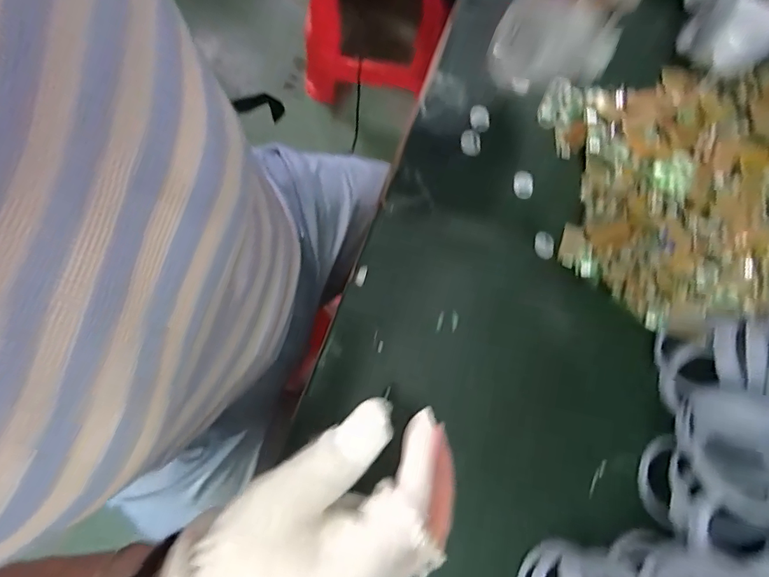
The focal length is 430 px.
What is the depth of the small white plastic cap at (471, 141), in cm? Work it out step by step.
Edges: (470, 129), (470, 156)
True size: about 2.3 cm
Size in the image = 156 - 129 = 27 px
Depth = focal length * true size / size in the image = 430 * 2.3 / 27 = 36.6 cm
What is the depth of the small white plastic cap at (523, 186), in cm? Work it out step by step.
Edges: (523, 170), (523, 199)
True size: about 2.5 cm
Size in the image = 199 - 170 = 29 px
Depth = focal length * true size / size in the image = 430 * 2.5 / 29 = 37.1 cm
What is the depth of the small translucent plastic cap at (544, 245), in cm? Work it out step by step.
Edges: (543, 231), (543, 259)
True size: about 2.3 cm
Size in the image = 259 - 231 = 28 px
Depth = focal length * true size / size in the image = 430 * 2.3 / 28 = 35.3 cm
